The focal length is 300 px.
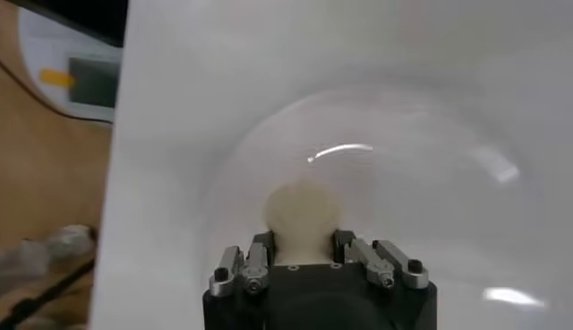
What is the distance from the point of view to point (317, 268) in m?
0.161

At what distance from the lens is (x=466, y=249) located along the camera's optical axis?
303 millimetres

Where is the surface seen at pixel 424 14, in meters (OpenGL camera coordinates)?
(0.140, 0.160, -0.306)

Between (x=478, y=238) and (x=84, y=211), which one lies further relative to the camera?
(x=84, y=211)

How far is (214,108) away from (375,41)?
181 millimetres

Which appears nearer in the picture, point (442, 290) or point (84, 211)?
point (442, 290)

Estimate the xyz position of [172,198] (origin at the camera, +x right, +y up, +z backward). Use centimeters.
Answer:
(-12.2, -3.1, -30.7)

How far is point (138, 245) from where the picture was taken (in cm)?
30.7

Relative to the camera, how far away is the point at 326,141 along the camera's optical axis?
12.02 inches

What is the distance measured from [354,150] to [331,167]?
0.029m

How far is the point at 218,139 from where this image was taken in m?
0.307

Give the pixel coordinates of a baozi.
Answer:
(303, 215)

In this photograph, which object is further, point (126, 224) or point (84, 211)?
point (84, 211)

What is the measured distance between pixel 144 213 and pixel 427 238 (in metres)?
0.293

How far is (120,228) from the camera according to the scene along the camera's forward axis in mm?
307

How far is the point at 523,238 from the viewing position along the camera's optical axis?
1.006 ft

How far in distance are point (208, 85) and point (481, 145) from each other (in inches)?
11.43

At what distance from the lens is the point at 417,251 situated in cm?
30.3
